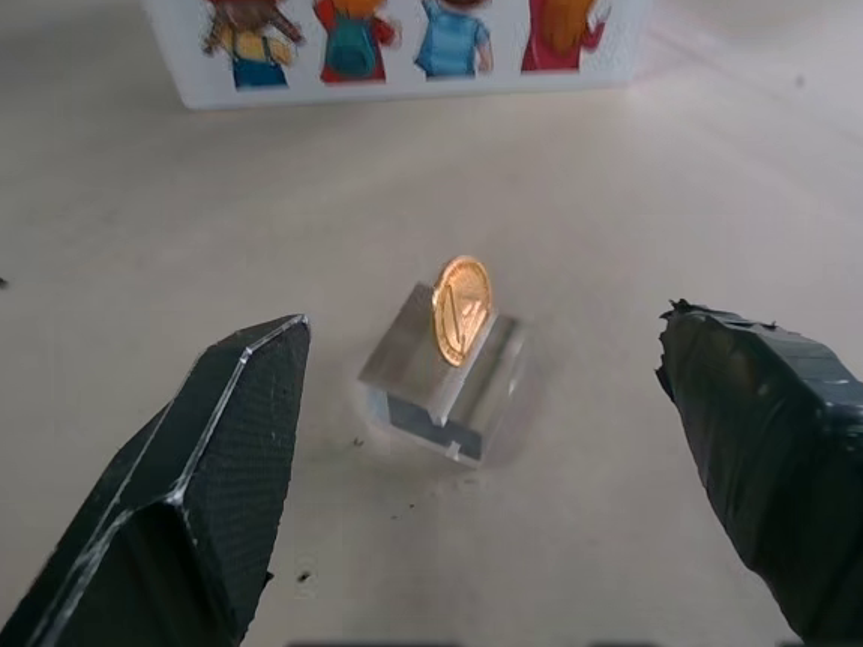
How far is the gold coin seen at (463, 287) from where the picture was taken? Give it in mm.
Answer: 129mm.
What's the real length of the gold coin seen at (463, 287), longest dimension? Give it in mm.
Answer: 23mm.
